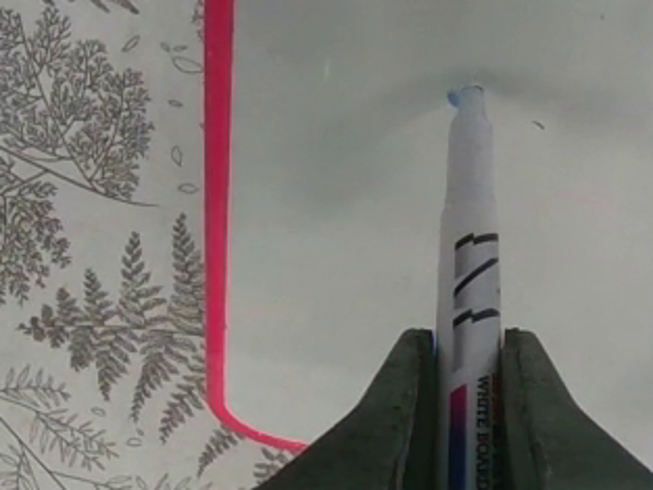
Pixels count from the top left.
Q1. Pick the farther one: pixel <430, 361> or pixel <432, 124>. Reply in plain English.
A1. In this photo, of pixel <430, 361> and pixel <432, 124>, the more distant one is pixel <432, 124>.

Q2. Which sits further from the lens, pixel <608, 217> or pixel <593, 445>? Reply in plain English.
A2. Measured from the camera, the farther of pixel <593, 445> and pixel <608, 217> is pixel <608, 217>.

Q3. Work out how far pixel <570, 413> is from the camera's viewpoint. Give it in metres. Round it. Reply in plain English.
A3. Pixel <570, 413> has a depth from the camera of 0.10m.

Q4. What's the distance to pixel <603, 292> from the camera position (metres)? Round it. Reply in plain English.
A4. The distance between the camera and pixel <603, 292> comes out to 0.22m.

